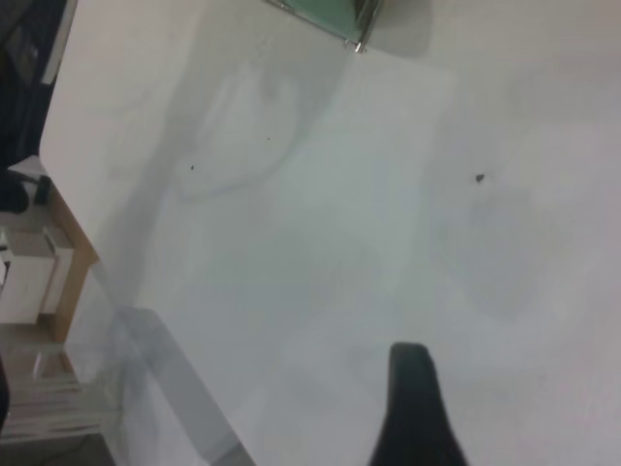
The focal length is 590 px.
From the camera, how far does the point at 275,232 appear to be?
16.25 inches

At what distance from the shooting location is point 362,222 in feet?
1.146

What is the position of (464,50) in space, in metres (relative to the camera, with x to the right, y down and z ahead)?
(0.082, -0.097, 0.307)

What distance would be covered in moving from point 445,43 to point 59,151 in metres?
0.605

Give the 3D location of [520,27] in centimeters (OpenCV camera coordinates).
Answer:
(10.2, -10.0, 28.4)

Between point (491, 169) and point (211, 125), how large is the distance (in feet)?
0.893

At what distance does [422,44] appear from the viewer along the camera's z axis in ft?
1.077

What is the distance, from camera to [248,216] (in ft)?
1.438

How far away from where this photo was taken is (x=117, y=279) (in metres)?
0.601

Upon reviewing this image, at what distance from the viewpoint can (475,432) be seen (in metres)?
0.280

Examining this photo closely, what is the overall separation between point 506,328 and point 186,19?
41.1 centimetres

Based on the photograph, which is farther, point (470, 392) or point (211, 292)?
point (211, 292)

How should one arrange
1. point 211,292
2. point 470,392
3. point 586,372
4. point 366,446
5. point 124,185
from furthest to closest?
point 124,185, point 211,292, point 366,446, point 470,392, point 586,372

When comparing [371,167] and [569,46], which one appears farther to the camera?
[371,167]

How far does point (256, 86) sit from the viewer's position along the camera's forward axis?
447 millimetres

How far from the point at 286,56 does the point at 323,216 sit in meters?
0.126

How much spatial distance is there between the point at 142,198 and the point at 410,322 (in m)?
0.349

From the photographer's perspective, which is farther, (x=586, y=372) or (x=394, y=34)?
(x=394, y=34)

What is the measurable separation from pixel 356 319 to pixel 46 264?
2.812m

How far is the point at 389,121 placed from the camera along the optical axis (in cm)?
34.1

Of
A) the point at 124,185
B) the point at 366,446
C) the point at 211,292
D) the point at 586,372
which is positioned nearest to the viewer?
the point at 586,372

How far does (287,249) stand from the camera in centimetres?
40.0

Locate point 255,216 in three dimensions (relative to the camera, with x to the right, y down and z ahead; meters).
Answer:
(-0.036, -0.016, 0.432)
